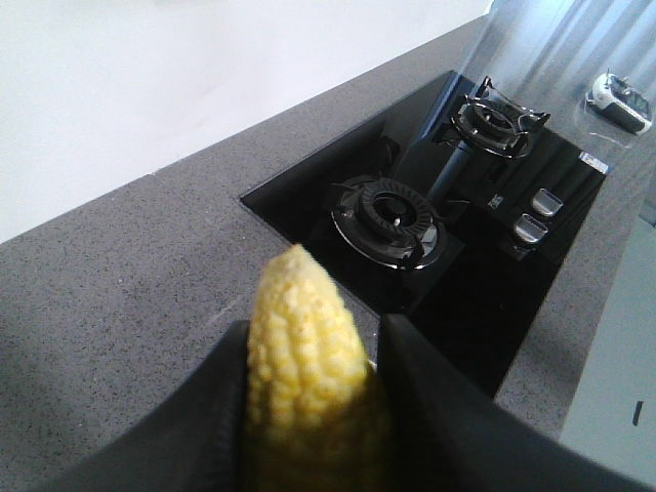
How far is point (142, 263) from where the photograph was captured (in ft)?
1.896

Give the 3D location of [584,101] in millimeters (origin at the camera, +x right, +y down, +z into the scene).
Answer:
(670, -297, 1281)

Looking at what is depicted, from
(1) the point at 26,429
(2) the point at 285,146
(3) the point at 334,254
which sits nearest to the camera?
(1) the point at 26,429

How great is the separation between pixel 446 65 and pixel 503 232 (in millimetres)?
536

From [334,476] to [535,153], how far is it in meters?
1.046

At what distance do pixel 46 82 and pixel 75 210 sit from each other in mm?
180

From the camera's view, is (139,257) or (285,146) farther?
(285,146)

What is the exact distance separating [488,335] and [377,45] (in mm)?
629

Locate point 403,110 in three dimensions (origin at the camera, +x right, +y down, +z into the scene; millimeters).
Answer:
(168, -215, 988)

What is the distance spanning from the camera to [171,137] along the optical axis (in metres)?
0.665

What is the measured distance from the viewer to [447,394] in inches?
3.24

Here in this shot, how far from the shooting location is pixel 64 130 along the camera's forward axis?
1.688 feet

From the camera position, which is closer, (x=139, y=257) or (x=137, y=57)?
(x=137, y=57)

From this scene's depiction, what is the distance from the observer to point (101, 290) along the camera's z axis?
0.541 m

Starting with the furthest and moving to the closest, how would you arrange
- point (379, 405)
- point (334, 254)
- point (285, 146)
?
point (285, 146) > point (334, 254) > point (379, 405)

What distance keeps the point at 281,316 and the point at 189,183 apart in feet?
2.016

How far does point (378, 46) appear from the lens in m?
1.027

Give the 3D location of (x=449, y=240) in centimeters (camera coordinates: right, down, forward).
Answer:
(19.8, 2.9, 75.9)

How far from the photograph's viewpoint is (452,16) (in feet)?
4.232

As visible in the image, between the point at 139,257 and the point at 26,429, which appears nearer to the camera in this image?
the point at 26,429

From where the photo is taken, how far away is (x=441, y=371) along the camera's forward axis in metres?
0.090

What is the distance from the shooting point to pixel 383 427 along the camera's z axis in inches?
2.88

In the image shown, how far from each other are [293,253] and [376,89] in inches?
37.42
